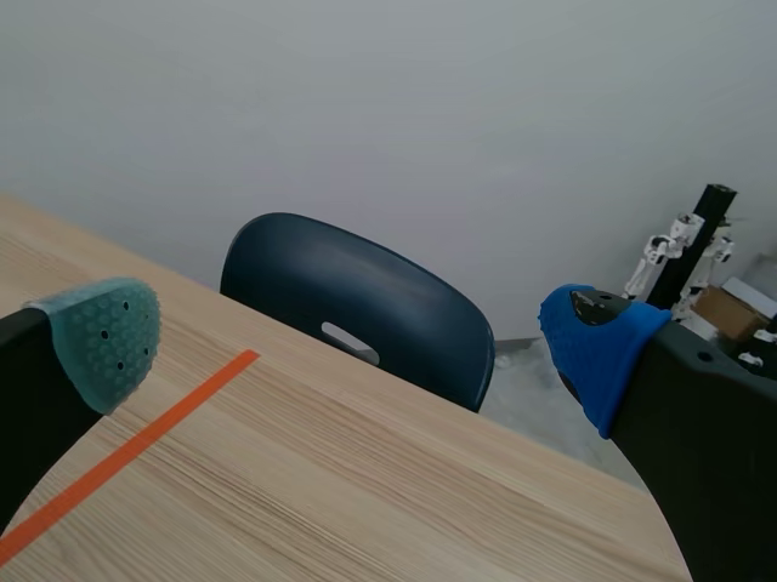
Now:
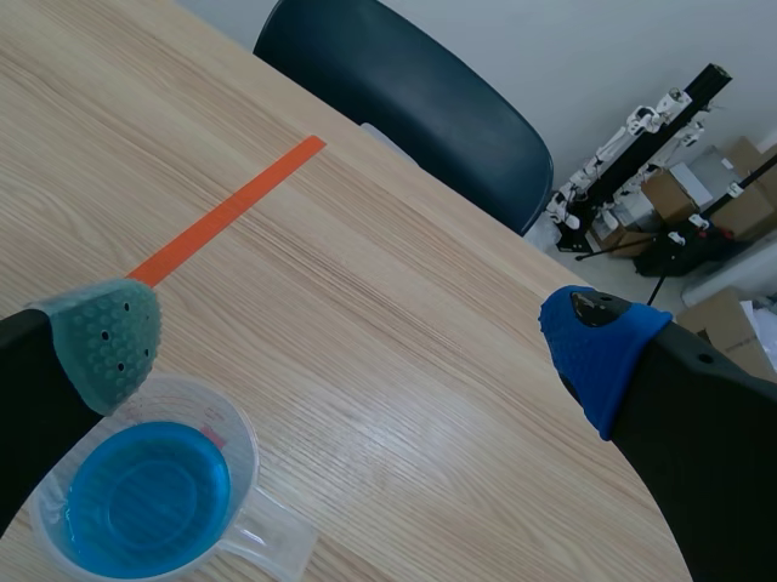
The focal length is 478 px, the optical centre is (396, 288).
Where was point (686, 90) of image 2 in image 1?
[695, 212]
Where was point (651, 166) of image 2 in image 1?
[693, 289]
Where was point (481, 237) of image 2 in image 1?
[421, 421]
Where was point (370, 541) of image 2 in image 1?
out of view
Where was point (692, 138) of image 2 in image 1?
[725, 254]
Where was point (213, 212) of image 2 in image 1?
[123, 446]
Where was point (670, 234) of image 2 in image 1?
[741, 356]
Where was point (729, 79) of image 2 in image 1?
[733, 193]
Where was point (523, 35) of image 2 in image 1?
[510, 203]
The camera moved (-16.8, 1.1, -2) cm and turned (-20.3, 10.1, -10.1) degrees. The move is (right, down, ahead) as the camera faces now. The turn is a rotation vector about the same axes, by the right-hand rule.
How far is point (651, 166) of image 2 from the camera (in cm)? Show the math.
In image 1: (693, 289)
Lens distortion: small
Without the rotation = (693, 289) rotated by (20.3, -10.1, 10.1) degrees = (606, 165)
Disparity in x = 606 - 651 = -45 px
Pixels from centre = 606 - 396 = 210 px
Depth = (focal length * move right - pixels from centre * move ahead) / disparity = (478 * (-16.8) - 210 * (-2)) / (-45) = (-8030.4 - (-420)) / (-45) = -7610.4 / (-45) = 169.1 cm
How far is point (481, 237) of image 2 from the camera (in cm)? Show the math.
In image 1: (421, 421)
Lens distortion: small
Without the rotation = (421, 421) rotated by (20.3, -10.1, 10.1) degrees = (328, 244)
Disparity in x = 328 - 481 = -153 px
Pixels from centre = 328 - 396 = -68 px
Depth = (focal length * move right - pixels from centre * move ahead) / disparity = (478 * (-16.8) - (-68) * (-2)) / (-153) = (-8030.4 - 136) / (-153) = -8166.4 / (-153) = 53.4 cm
